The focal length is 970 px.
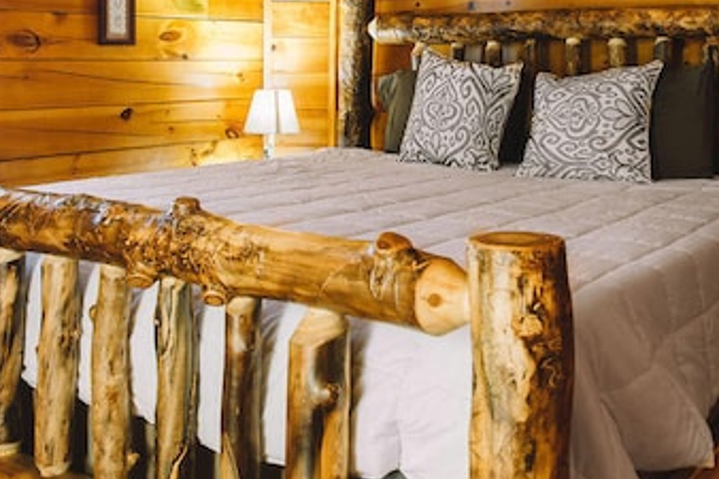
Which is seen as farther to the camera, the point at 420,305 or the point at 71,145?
the point at 71,145

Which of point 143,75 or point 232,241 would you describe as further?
point 143,75

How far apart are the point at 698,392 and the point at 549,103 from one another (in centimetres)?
149

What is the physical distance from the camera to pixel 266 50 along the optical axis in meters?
4.31

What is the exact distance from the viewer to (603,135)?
9.79ft

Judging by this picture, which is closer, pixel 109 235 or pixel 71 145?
pixel 109 235

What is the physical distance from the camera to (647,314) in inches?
66.4

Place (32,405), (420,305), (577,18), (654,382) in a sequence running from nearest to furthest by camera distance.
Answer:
(420,305) < (654,382) < (32,405) < (577,18)

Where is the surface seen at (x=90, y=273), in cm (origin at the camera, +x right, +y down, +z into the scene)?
(-52, 6, 191)

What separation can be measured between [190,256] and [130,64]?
7.83 ft

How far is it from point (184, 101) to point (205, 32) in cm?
31

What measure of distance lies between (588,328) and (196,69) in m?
2.87

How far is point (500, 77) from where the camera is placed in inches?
132

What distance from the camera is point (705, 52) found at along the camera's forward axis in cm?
322

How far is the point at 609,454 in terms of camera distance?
1.40 m

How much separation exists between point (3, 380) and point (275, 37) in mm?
2623

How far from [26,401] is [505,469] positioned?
47.7 inches

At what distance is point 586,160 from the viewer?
3.00 metres

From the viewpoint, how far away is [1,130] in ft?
10.9

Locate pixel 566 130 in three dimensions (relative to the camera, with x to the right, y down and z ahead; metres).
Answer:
(0.66, -0.35, 3.06)

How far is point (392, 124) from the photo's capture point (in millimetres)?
3681

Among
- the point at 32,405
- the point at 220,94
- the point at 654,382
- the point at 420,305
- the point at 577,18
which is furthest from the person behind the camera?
the point at 220,94

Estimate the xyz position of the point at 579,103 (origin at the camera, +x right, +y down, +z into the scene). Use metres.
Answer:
(0.71, -0.44, 3.06)
